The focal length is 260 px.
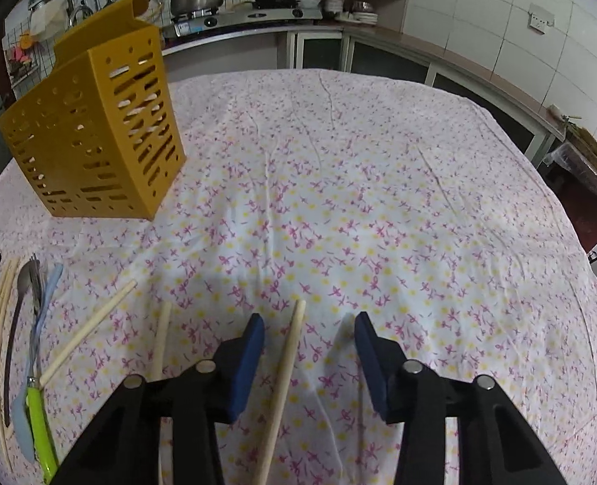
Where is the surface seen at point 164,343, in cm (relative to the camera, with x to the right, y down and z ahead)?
(-7.3, 5.4, 11.8)

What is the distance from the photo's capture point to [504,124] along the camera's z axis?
62.5cm

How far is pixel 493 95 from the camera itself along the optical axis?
0.587 m

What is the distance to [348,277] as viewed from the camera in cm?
14.3

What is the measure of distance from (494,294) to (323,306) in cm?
11.9

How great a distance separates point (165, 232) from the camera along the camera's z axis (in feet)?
0.526

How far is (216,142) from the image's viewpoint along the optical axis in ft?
0.728

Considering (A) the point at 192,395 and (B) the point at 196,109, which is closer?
(A) the point at 192,395

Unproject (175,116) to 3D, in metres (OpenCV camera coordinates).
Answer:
(-0.153, -0.157, 0.264)

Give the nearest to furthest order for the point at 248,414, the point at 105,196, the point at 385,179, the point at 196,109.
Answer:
the point at 248,414 < the point at 105,196 < the point at 385,179 < the point at 196,109

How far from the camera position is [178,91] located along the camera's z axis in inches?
12.28

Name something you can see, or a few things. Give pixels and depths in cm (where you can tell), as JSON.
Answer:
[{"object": "chopstick", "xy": [284, 377], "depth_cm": 11.0}, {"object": "holder", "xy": [95, 132]}]

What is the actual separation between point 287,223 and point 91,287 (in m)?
0.147

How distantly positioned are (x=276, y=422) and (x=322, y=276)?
8.2 cm

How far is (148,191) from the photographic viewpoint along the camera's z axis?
0.160m

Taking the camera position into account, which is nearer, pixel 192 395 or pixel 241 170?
pixel 192 395

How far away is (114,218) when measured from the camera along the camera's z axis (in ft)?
0.556

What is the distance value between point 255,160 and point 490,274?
20.2cm
